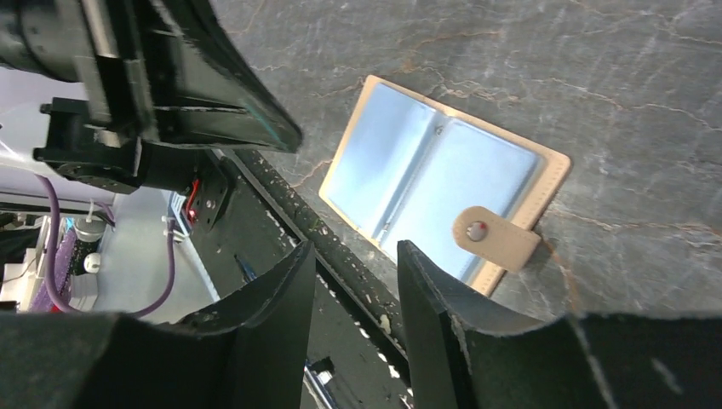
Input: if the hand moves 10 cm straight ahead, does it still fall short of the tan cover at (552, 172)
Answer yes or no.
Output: No
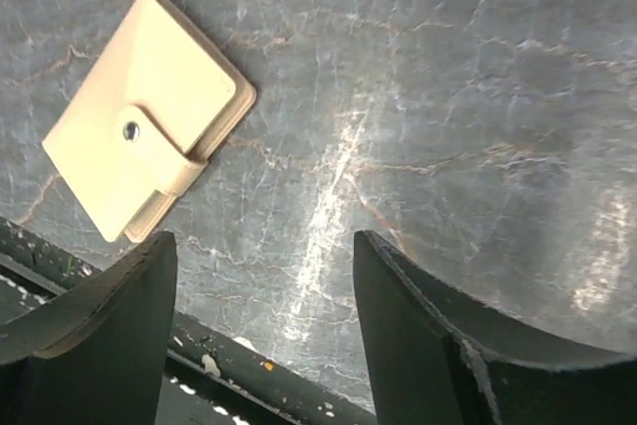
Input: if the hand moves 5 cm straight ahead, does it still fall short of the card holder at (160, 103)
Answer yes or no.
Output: Yes
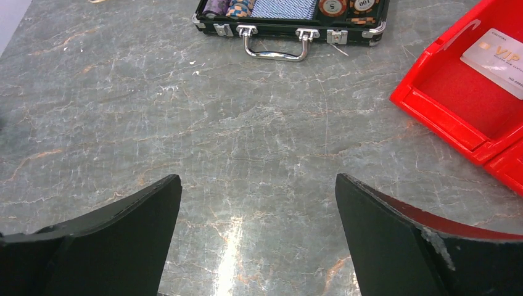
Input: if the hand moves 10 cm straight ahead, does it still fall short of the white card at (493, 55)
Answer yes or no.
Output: Yes
